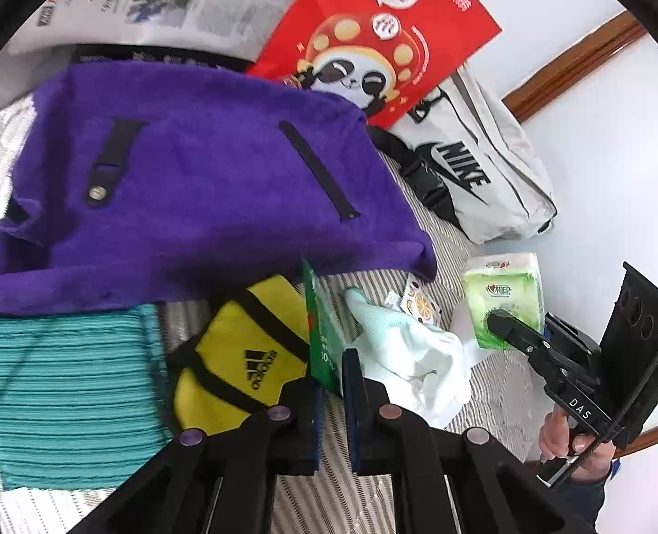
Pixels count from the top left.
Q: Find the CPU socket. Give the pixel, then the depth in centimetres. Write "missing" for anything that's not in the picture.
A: missing
Q: Checking: how far is pixel 569,270 from my camera right now?
A: ~47.0 centimetres.
Q: What's the camera's distance to the yellow pouch? Write "missing" for anything that's not in the picture.
A: ~13.9 centimetres.
Q: Do you have the purple bag in sight?
A: Yes.
